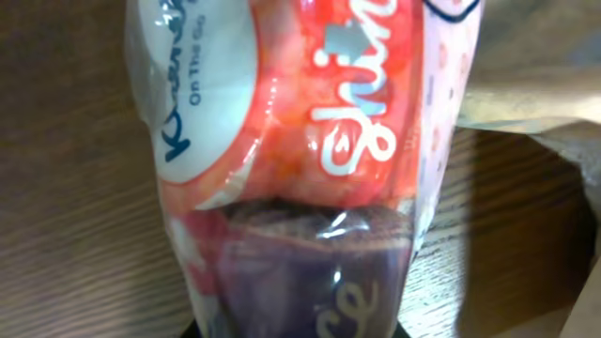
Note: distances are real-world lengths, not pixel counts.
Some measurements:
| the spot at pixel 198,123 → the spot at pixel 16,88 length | 10 cm |
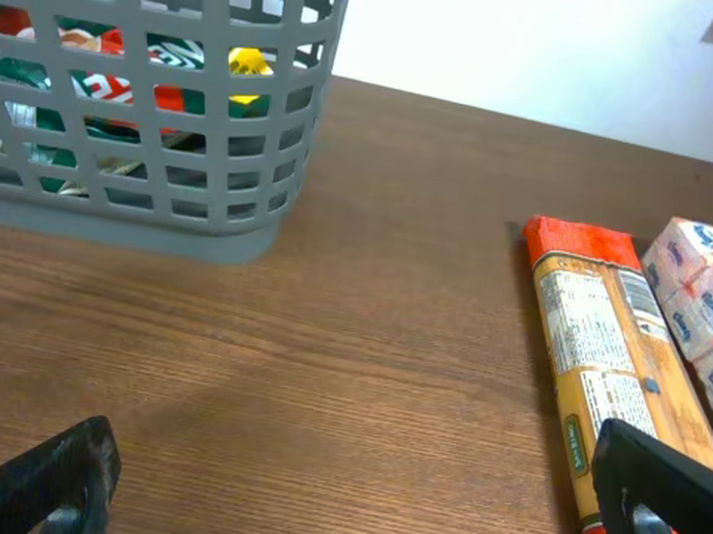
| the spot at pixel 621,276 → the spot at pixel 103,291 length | 34 cm |
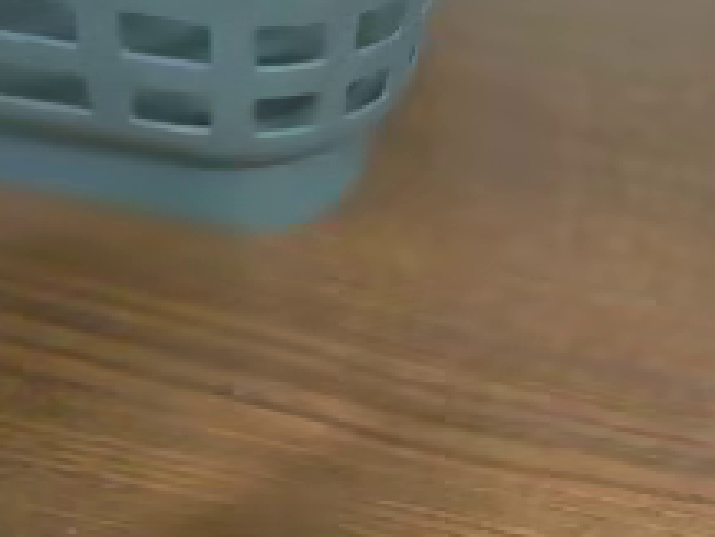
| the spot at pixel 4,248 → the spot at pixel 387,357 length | 11 cm |
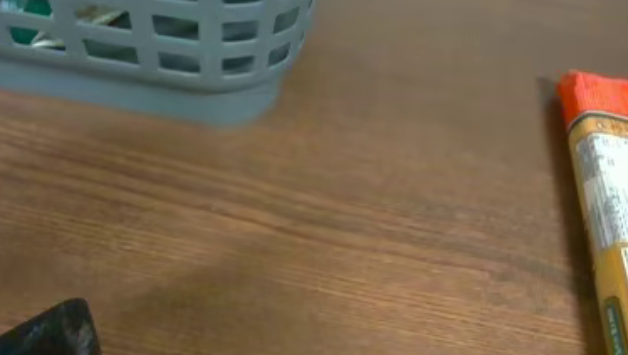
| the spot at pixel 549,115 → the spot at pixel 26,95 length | 34 cm |
